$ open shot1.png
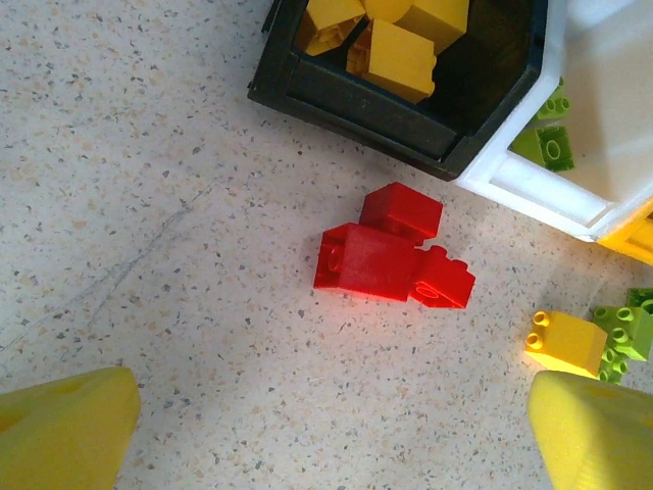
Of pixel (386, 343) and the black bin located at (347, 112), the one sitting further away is pixel (386, 343).
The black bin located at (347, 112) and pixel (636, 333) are 24.6cm apart.
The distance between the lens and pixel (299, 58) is 17.1cm.
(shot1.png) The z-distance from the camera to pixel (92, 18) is 18.2cm.
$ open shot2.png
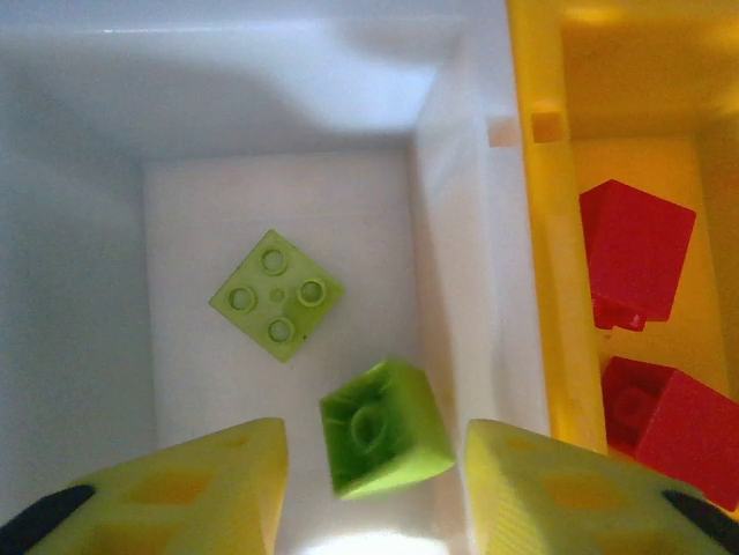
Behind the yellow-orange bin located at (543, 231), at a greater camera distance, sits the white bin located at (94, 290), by 3.1cm.
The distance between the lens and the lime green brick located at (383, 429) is 12.6cm.
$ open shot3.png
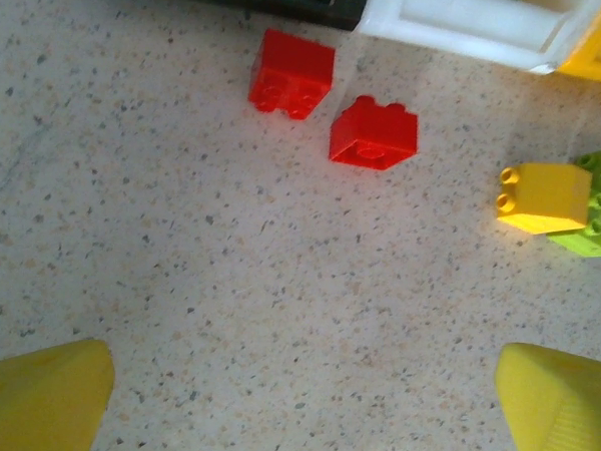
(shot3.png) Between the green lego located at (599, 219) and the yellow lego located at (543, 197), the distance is 4.3cm.
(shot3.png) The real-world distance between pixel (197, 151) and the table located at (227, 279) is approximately 5.9cm.
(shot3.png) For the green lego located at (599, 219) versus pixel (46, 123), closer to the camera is pixel (46, 123).
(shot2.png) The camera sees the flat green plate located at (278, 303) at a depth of 14.6cm.
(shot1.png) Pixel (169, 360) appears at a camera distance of 17.9cm.
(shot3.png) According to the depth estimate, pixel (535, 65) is 21.0cm from the camera.
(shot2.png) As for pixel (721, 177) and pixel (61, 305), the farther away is pixel (721, 177).
